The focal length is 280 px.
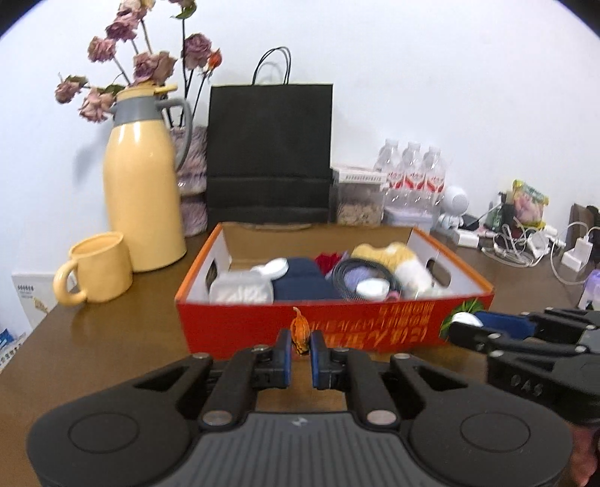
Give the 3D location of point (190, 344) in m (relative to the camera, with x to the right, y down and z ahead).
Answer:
(-0.104, 0.070, 0.244)

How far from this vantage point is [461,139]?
24.12 inches

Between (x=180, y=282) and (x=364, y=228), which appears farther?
(x=364, y=228)

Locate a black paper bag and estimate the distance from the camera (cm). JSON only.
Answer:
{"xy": [270, 150], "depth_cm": 51.3}

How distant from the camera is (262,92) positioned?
465mm

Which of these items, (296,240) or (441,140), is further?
(441,140)

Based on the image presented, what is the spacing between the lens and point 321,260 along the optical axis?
0.387 metres

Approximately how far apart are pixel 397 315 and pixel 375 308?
1.03 inches

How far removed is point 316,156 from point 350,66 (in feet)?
0.912

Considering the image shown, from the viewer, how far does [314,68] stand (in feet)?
1.729

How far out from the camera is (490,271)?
0.469 meters

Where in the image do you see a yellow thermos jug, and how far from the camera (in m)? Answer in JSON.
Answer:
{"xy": [144, 187], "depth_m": 0.372}

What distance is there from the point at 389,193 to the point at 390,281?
14.13 inches

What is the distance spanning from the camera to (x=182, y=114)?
451 mm

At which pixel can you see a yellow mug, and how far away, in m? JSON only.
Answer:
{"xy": [99, 268], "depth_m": 0.314}

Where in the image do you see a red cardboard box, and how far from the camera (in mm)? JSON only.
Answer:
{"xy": [240, 330], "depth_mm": 237}

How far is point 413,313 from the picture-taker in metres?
0.246

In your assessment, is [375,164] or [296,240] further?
[375,164]

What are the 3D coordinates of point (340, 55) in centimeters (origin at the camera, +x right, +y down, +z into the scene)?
(9.5, -51.3, 51.3)

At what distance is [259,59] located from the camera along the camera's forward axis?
506mm

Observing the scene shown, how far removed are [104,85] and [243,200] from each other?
1.740 feet
